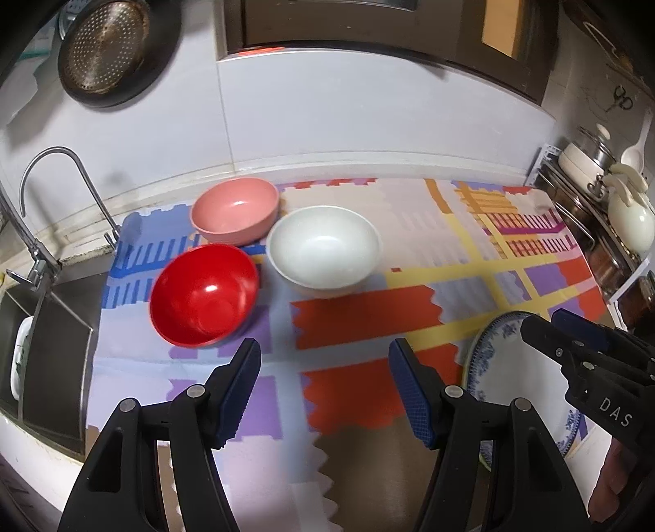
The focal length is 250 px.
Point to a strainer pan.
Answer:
[102,45]

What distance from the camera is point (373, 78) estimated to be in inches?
11.52

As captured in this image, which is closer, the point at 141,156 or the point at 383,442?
the point at 383,442

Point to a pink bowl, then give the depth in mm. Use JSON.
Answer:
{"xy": [236, 211], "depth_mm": 360}

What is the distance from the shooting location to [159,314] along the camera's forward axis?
21.3cm

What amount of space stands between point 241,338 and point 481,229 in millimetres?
421

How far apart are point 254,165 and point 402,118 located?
0.268m

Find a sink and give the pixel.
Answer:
[53, 327]

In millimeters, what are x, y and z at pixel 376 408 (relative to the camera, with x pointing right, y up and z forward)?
(50, -128, 220)

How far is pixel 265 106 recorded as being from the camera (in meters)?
0.308

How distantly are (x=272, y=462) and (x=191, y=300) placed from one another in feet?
0.627

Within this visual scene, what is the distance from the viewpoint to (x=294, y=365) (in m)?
0.246

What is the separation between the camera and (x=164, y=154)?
1.053ft

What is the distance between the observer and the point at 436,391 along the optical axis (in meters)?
0.072

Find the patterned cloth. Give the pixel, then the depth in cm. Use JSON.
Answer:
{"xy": [369, 311], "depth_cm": 28.5}

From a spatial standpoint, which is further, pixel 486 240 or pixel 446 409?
pixel 486 240

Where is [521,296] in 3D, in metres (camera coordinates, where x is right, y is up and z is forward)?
(0.302, -0.029, 0.301)

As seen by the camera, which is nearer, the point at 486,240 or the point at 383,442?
the point at 383,442

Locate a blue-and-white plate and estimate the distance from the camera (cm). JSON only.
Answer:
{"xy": [504, 368], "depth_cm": 22.2}

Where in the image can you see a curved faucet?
(84, 173)

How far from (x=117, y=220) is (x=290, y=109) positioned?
386 mm

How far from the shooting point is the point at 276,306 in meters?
0.286

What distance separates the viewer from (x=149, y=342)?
0.247 m
